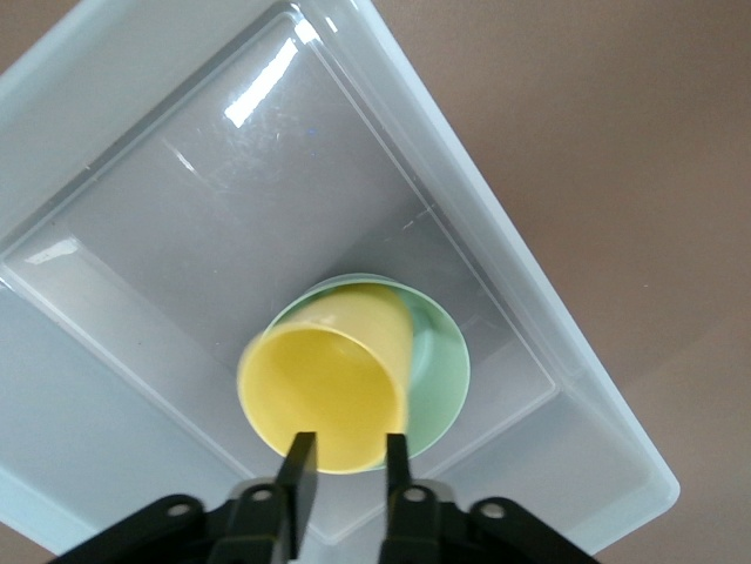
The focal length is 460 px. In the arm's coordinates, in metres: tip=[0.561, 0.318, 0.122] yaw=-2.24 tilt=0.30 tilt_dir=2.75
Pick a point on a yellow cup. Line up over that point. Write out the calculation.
Yellow cup: pixel (326, 370)
Spot straight below the gripper: (343, 318)
Error right in the picture ≈ -0.011 m
Error up in the picture ≈ -0.025 m
Picture right, in the arm's axes = (cos(yaw), sin(yaw)) = (cos(-2.24), sin(-2.24)) = (-0.620, -0.784)
Picture up, in the arm's axes = (-sin(yaw), cos(yaw)) = (0.784, -0.620)
Move = error right × picture right + error up × picture up = -0.011 × (-0.620, -0.784) + (-0.025) × (0.784, -0.620) = (-0.013, 0.024) m
Goal = tip + move = (0.561, 0.318) + (-0.013, 0.024) = (0.548, 0.342) m
Length of the move = √((-0.013)² + 0.024²) = 0.027 m
Already lined up (within 0.02 m)? 0.027 ≥ 0.02, so no
